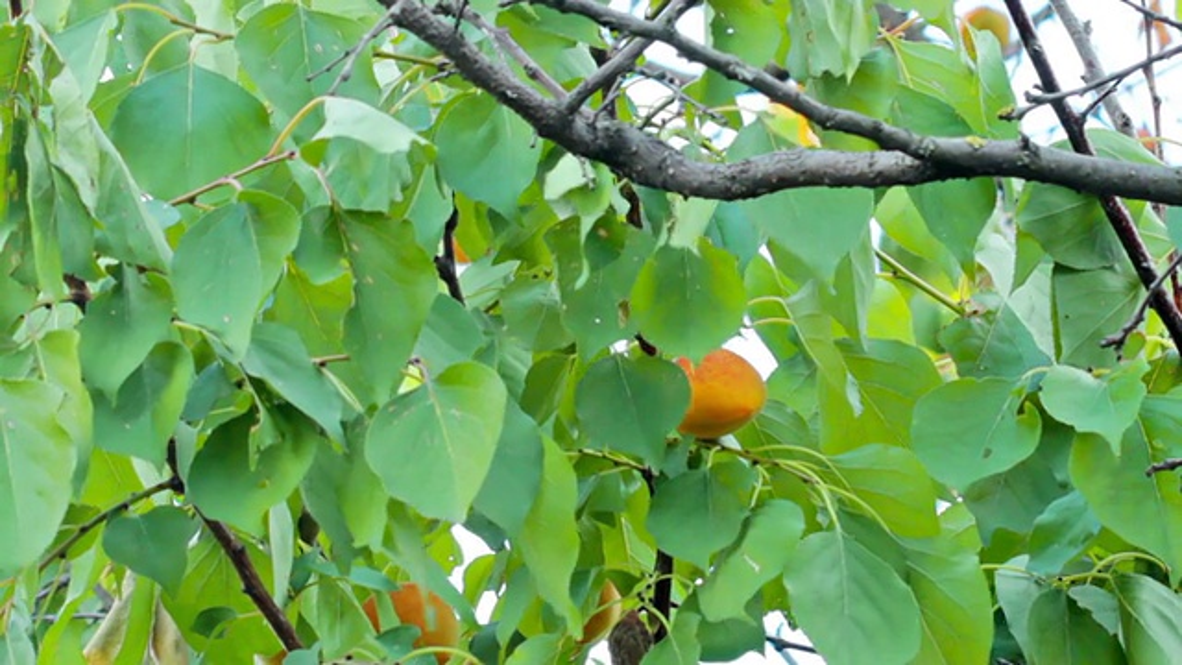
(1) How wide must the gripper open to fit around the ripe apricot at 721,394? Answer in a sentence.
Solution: The ripe apricot at 721,394 has a width of 42 millimeters.
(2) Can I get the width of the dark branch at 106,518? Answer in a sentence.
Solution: The breadth of the dark branch at 106,518 is about 4 millimeters.
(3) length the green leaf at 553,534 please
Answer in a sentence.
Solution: The longest measurement of the green leaf at 553,534 is around 77 millimeters.
